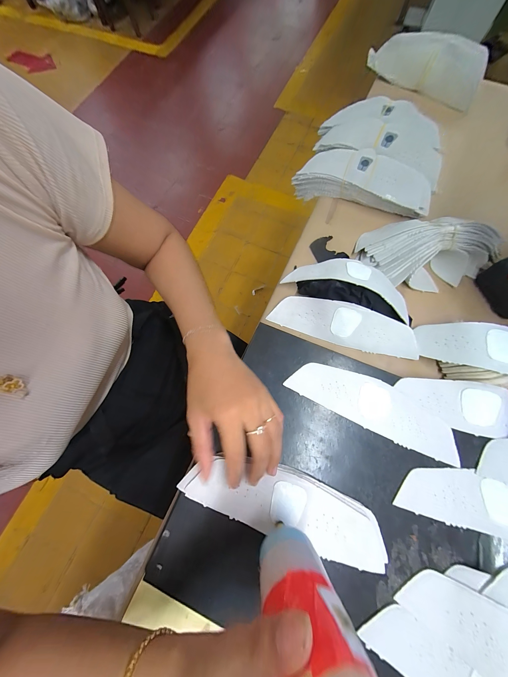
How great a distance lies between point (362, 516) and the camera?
0.228 m

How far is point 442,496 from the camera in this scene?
0.784 ft

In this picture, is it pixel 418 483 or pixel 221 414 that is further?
pixel 418 483

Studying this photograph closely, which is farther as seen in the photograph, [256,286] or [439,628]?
[256,286]

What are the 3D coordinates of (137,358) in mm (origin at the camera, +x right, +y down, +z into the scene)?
(-187, 32, 363)

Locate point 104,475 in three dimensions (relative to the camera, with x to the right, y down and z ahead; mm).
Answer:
(-270, 248, 412)

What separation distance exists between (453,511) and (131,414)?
42.2cm

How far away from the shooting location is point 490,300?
12.90 inches

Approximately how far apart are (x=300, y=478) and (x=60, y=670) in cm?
22.7

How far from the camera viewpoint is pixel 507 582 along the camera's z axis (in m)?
0.205

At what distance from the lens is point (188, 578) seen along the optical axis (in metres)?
0.226

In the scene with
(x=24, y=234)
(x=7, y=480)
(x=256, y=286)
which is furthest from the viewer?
(x=256, y=286)

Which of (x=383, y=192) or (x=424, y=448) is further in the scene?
(x=383, y=192)

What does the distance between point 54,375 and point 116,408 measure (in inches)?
6.22

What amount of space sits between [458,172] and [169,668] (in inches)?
30.35

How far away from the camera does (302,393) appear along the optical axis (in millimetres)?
275

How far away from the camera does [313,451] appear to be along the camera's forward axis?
25.7cm

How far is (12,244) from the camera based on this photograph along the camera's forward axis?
15.6 cm

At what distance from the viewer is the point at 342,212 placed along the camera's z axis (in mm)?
383

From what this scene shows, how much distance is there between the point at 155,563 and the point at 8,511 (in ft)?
3.736

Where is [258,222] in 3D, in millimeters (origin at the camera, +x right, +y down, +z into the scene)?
(28, -648, 1268)

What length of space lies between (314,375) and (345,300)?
104 mm

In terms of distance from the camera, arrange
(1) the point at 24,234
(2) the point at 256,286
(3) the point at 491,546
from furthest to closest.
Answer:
(2) the point at 256,286, (3) the point at 491,546, (1) the point at 24,234
